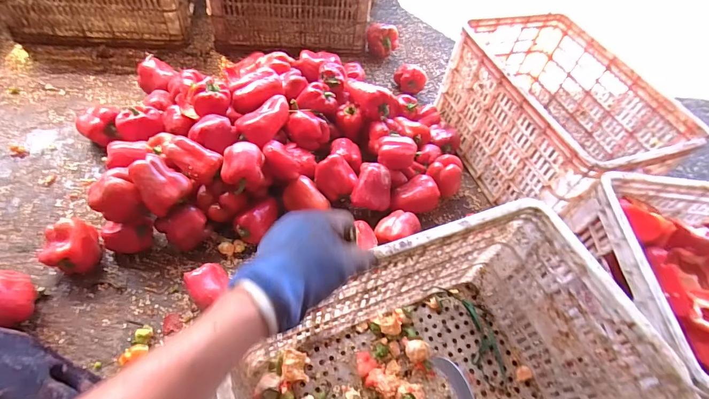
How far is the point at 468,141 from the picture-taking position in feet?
3.103

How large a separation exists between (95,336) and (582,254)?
817 mm

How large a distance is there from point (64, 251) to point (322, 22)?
2.996 feet

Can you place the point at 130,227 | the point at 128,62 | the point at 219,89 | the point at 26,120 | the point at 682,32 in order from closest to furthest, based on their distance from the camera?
the point at 130,227 < the point at 219,89 < the point at 26,120 < the point at 128,62 < the point at 682,32

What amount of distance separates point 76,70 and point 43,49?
17.7 cm

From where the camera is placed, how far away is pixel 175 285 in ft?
2.354

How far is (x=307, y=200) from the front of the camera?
789 mm

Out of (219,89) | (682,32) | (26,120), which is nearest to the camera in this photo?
(219,89)

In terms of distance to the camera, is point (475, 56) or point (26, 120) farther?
point (26, 120)

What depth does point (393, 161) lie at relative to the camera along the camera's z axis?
2.724 ft

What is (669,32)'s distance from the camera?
1.756m

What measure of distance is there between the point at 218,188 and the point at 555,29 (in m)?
0.928

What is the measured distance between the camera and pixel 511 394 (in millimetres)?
638

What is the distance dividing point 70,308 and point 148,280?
13.4 centimetres

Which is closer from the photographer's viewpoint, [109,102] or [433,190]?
[433,190]

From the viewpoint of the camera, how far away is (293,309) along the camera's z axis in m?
0.291

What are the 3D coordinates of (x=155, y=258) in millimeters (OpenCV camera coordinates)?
(-403, 120, 746)

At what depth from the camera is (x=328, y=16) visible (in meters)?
1.135

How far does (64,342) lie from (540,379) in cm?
81.9

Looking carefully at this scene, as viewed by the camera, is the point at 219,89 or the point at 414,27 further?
the point at 414,27

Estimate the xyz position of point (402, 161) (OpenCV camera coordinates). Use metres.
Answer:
(0.109, -0.085, 0.826)

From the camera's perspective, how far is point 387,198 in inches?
32.32

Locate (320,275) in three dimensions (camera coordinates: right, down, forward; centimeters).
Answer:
(-2.9, 6.5, 31.4)
